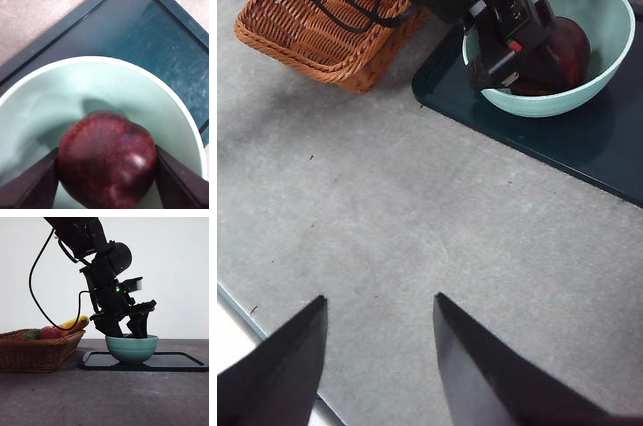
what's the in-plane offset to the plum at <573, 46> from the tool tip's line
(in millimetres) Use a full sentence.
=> In the wrist camera view, aligning the jaws with the plum at <573, 46> takes a move of 140 millimeters right and 78 millimeters up.
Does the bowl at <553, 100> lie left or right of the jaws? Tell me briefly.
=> The bowl at <553, 100> lies to the gripper's right.
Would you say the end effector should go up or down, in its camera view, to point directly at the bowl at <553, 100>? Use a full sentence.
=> To point straight at the bowl at <553, 100>, the robot's hand shifts in its camera picture up.
